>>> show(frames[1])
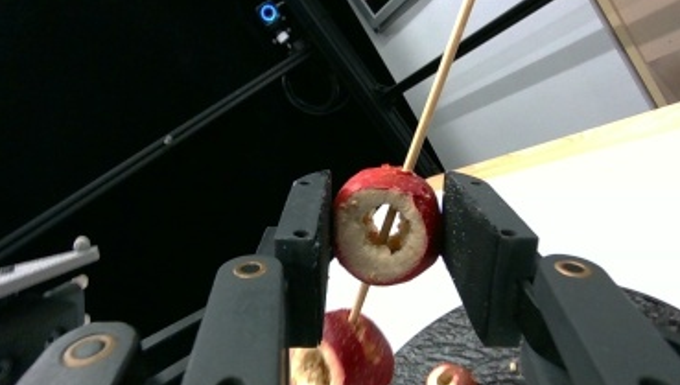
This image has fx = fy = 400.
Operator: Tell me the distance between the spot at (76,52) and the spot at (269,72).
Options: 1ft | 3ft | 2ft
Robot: 2ft
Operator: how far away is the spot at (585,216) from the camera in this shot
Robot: 1ft
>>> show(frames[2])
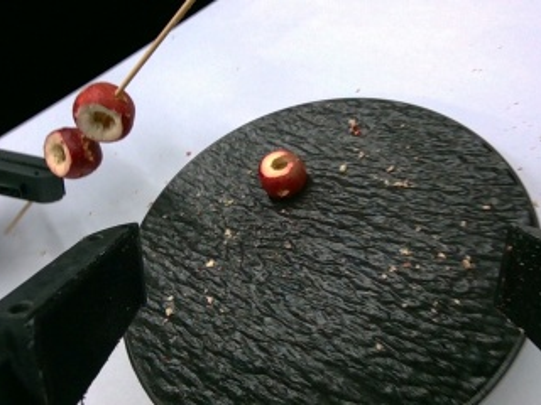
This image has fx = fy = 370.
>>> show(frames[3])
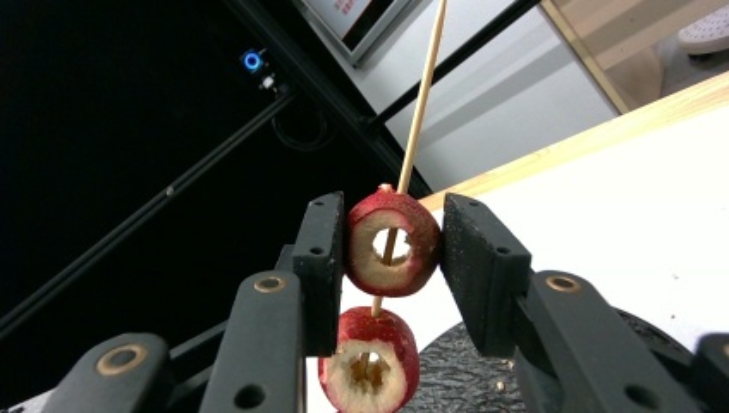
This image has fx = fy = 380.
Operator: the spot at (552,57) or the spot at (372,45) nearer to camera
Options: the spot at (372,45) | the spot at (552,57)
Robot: the spot at (552,57)
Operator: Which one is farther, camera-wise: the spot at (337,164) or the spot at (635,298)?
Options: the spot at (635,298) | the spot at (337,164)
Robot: the spot at (337,164)
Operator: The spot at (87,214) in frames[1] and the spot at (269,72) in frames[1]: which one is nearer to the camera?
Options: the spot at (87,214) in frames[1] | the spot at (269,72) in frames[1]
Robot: the spot at (87,214) in frames[1]
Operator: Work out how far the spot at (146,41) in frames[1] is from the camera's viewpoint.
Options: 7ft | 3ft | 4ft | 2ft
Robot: 4ft
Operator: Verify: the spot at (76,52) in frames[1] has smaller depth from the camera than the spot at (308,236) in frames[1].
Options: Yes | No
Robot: No
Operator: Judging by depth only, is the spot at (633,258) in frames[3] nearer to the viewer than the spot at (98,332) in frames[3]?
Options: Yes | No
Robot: Yes
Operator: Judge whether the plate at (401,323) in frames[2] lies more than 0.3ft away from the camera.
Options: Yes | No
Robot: Yes
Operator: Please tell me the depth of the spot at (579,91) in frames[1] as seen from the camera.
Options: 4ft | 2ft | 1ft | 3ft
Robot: 4ft
